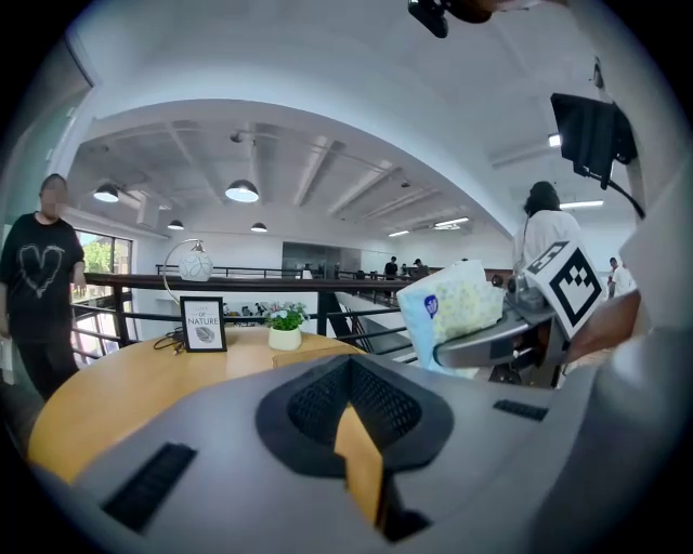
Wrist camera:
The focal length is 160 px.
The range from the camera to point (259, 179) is three hundred forty-one centimetres.
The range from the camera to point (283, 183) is three hundred ninety centimetres.
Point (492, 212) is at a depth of two hundred nineteen centimetres.
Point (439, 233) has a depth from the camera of five hundred forty centimetres.
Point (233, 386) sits six centimetres from the camera.
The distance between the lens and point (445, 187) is one hundred seventy-two centimetres.
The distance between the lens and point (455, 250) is four hundred ninety-eight centimetres.
